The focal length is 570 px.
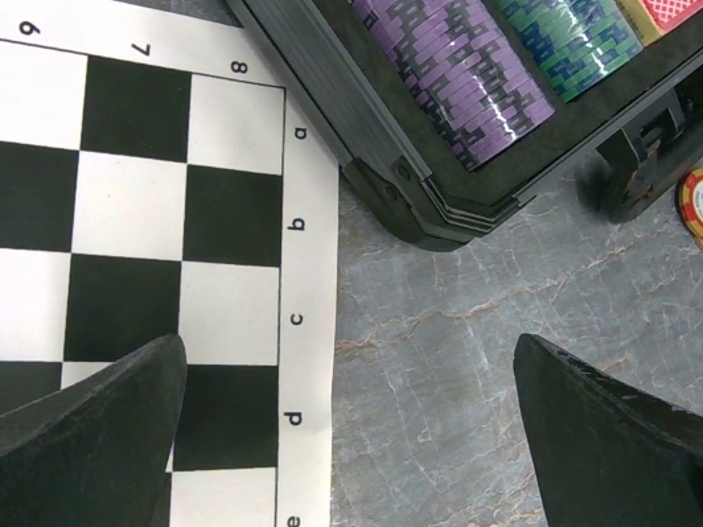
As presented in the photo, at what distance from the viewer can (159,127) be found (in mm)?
214

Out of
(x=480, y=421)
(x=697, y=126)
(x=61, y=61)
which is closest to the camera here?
(x=61, y=61)

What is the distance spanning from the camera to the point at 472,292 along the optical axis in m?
0.249

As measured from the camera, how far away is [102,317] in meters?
0.196

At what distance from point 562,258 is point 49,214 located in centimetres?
21.6

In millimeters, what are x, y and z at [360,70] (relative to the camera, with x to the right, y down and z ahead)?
(3, -61, 183)

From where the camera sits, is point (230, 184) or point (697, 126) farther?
point (697, 126)

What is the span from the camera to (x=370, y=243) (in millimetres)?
236

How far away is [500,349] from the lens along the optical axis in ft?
0.818

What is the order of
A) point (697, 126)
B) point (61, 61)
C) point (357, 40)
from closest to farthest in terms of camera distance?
point (357, 40), point (61, 61), point (697, 126)

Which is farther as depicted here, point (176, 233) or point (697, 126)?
point (697, 126)

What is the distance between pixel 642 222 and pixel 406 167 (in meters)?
0.168

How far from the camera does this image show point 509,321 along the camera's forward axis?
0.831 ft

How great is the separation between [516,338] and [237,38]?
0.566 feet

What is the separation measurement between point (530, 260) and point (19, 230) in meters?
0.207

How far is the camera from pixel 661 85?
0.226 meters

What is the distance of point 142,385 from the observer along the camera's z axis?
0.118m

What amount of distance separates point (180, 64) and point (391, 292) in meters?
0.122

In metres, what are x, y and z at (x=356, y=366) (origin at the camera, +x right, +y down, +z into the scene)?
(0.002, 0.041, 0.225)

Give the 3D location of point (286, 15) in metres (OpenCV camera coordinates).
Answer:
(-0.022, -0.084, 0.195)

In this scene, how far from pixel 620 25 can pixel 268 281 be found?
0.514 feet

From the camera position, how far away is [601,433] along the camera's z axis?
0.096 m

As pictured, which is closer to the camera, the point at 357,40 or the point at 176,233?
the point at 357,40
